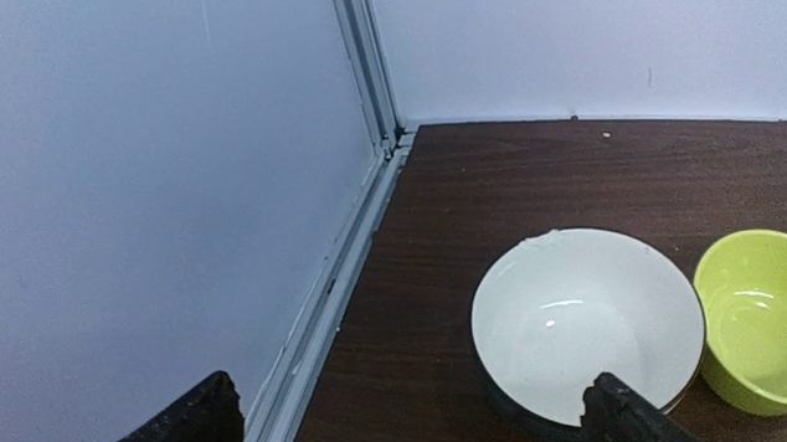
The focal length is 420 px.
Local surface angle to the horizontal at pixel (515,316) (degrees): 69 degrees
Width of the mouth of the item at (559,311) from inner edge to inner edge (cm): 10 cm
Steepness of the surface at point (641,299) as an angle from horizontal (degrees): 77 degrees
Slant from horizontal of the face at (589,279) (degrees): 72 degrees
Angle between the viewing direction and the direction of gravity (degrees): 50 degrees
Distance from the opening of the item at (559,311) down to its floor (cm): 5 cm
